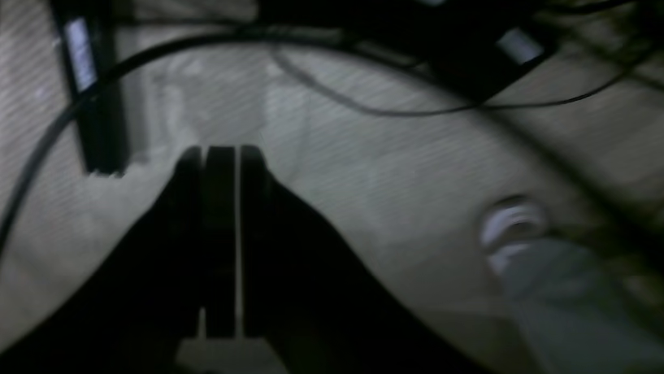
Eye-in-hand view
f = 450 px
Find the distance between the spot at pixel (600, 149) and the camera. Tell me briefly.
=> 786 mm, roughly.
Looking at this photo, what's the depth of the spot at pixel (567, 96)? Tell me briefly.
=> Approximately 716 mm.
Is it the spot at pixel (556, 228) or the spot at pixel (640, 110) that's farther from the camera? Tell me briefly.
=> It would be the spot at pixel (556, 228).
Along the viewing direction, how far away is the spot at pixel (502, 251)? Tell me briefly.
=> The camera is 861 mm from the spot at pixel (502, 251).
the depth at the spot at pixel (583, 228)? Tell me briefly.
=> It's 900 mm away.
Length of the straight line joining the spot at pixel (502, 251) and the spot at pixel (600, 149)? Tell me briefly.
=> It comes to 224 mm.
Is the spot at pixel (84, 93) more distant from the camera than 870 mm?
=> nope
